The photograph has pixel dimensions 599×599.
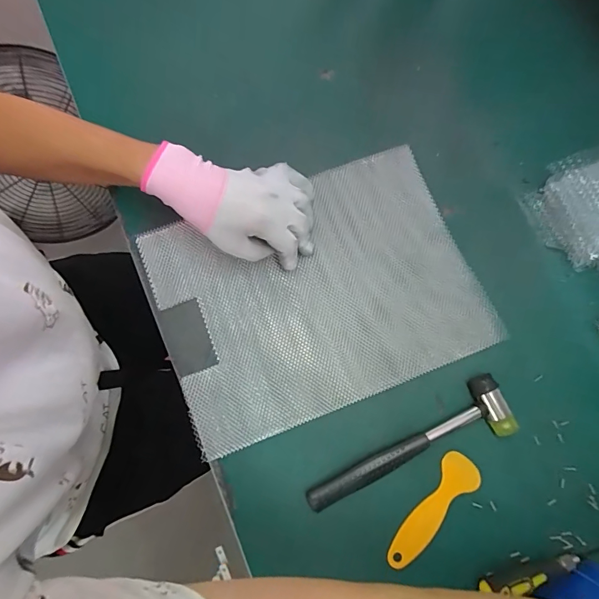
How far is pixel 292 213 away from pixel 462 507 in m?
0.33

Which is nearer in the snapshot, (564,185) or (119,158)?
(119,158)

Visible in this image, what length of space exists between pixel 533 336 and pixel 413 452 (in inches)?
7.41

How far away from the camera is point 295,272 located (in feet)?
1.39

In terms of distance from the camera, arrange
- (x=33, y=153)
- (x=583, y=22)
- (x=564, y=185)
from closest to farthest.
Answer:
1. (x=33, y=153)
2. (x=564, y=185)
3. (x=583, y=22)

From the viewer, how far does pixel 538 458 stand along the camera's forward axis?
0.40 m

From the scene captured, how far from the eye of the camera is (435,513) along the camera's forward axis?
1.244ft

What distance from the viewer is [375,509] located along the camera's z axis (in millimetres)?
380

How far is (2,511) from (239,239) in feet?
0.85

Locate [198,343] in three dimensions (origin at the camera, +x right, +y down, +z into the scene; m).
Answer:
(-0.106, 0.046, 0.410)

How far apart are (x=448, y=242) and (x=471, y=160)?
113 mm

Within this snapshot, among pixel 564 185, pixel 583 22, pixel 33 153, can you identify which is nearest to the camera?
pixel 33 153

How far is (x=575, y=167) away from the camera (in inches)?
16.54

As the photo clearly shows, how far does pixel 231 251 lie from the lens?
39.0cm

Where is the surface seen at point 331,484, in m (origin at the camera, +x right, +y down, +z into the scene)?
(0.031, 0.178, 0.375)

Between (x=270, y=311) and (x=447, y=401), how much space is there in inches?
8.19

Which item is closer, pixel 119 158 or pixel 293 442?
pixel 119 158

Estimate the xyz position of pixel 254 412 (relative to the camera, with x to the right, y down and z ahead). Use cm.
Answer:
(-4.6, 11.5, 39.9)

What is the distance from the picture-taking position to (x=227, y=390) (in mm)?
402

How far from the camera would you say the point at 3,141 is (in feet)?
1.12

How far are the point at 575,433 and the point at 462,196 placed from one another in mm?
283

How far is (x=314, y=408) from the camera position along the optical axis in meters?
0.40

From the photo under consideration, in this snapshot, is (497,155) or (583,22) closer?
(497,155)
